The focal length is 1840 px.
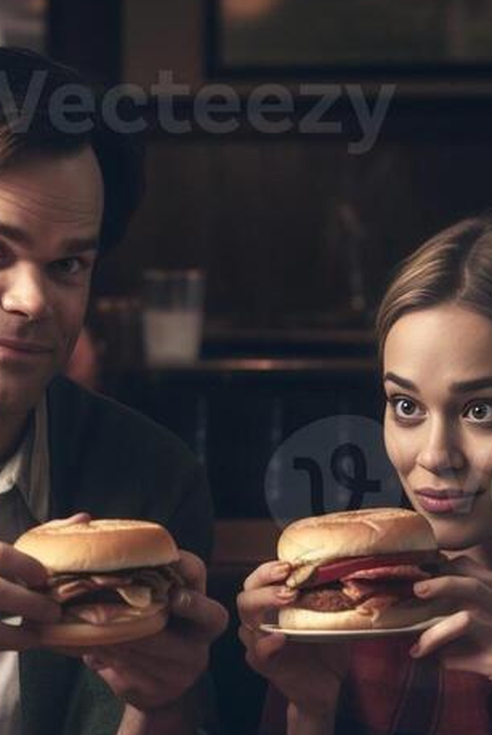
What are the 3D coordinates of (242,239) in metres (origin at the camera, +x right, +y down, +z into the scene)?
(-0.01, -0.38, 5.52)

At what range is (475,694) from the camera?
1.93 m

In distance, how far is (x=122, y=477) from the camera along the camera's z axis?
211 centimetres

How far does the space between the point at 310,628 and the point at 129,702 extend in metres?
0.18

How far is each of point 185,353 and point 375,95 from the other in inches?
41.0

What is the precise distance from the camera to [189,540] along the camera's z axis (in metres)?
2.13

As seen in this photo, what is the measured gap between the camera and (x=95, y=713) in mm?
1907

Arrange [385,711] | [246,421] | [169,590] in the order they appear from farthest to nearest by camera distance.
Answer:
1. [246,421]
2. [385,711]
3. [169,590]

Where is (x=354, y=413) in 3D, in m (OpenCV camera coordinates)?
(0.30, 0.13, 5.15)

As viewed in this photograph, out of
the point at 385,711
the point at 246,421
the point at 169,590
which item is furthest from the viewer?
the point at 246,421

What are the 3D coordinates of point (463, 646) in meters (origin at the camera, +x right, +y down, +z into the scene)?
(0.20, 0.25, 1.67)

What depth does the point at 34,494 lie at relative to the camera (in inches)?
81.5

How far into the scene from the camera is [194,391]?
5.06 m

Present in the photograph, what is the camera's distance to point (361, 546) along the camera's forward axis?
180 centimetres

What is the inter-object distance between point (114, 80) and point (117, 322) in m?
0.95

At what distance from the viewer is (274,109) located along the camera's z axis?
5401 mm

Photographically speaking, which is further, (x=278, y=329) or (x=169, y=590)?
(x=278, y=329)

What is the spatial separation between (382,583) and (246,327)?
374 centimetres

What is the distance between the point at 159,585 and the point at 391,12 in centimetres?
404

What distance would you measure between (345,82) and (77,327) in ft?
11.5

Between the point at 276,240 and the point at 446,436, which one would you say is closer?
the point at 446,436

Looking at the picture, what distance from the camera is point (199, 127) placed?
17.8 feet

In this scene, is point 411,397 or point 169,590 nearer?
point 169,590
